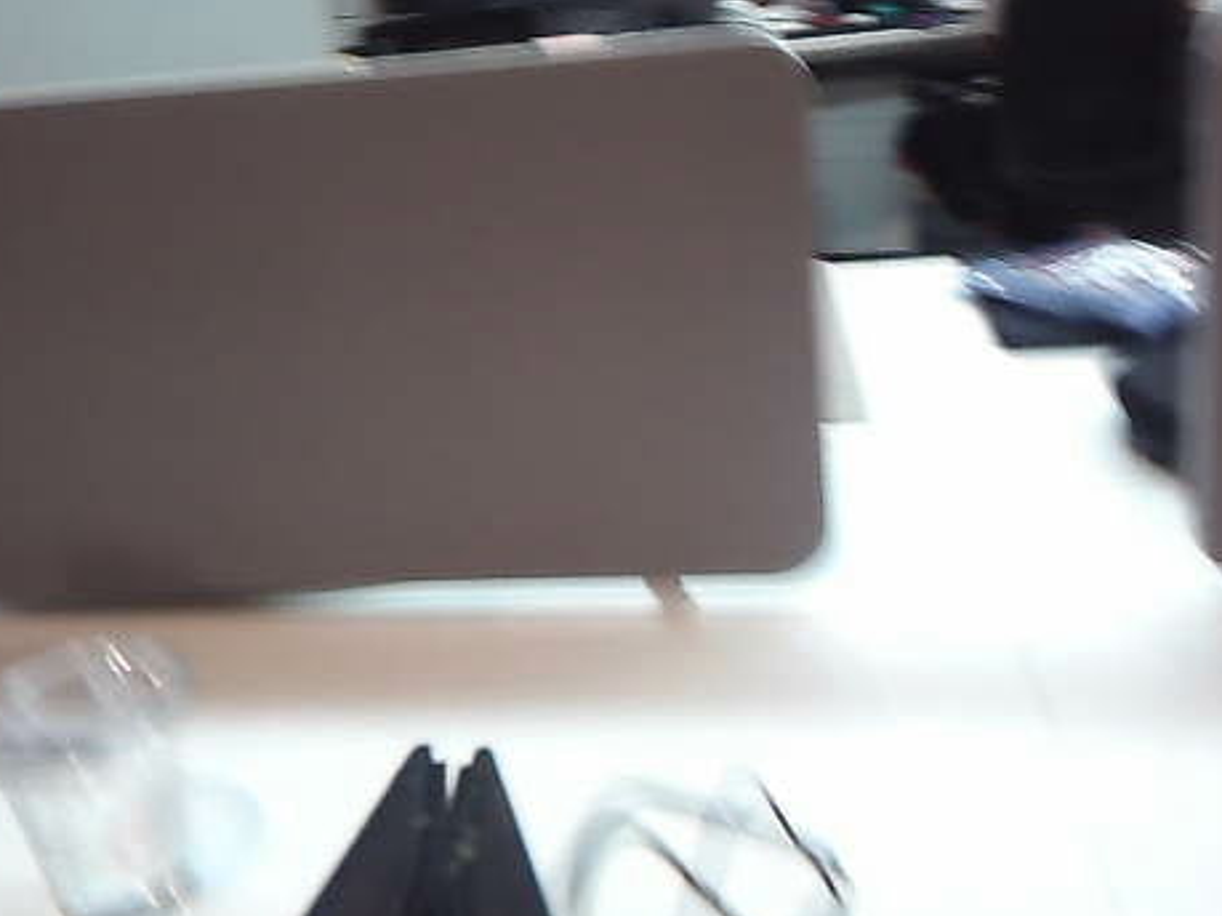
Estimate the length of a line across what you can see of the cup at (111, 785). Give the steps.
Physical size ≈ 7.5 cm
Edge pixels: (0, 790), (181, 783)
Apparent size = sqrt((181 - 0)^2 + (790 - 783)^2) = 181 px
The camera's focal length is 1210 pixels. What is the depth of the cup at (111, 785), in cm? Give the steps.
Depth = focal length * physical size / apparent size = 1210 * 7.5 / 181 = 50.1 cm
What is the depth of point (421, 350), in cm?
71.6
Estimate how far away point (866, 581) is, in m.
0.771
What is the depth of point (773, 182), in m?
0.655
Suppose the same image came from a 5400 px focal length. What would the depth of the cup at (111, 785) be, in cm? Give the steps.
Depth = focal length * physical size / apparent size = 5400 * 7.5 / 181 = 223.8 cm
